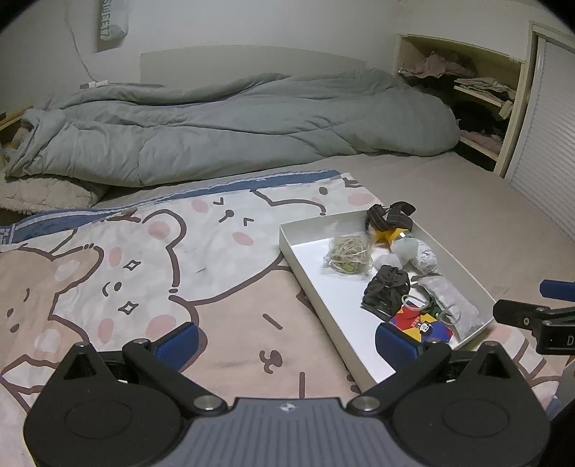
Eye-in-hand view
> Is the distance from the camera to the cartoon-bear blanket seen at (151, 259) smaller than the distance from the camera to the spot at pixel (233, 188)? Return JSON.
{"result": true}
> distance from camera to the spot at pixel (489, 270)? Measure in millimetres. Return JSON.
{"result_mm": 492}
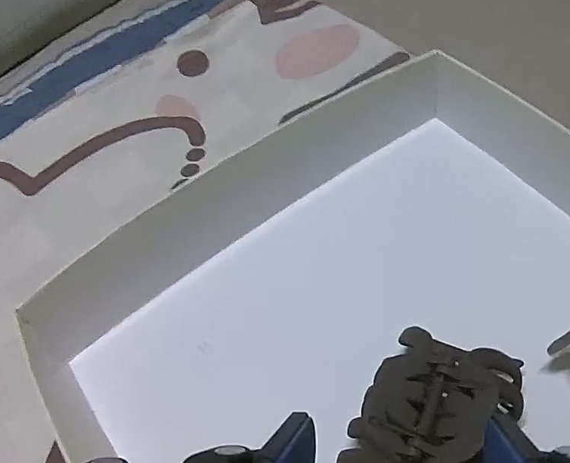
> Is the distance from the camera to the spot at pixel (5, 352) smaller than the distance from the camera to the spot at pixel (444, 431)? Return JSON.
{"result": false}
> distance from camera to the smooth white cardboard box seen at (561, 137)? Measure in millimetres. Return JSON.
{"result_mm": 263}
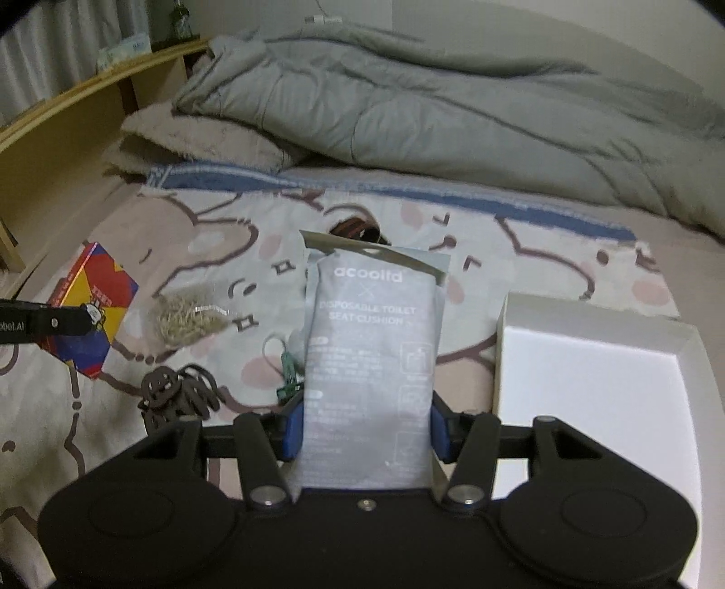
> Is the distance from the camera to the open white box seen at (589, 389) smaller than the distance from the camera to the grey packet seen at (372, 354)? Return JSON.
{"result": false}
> distance from camera to the spot at pixel (605, 337)? Measure in millimetres. Return JSON.
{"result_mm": 313}
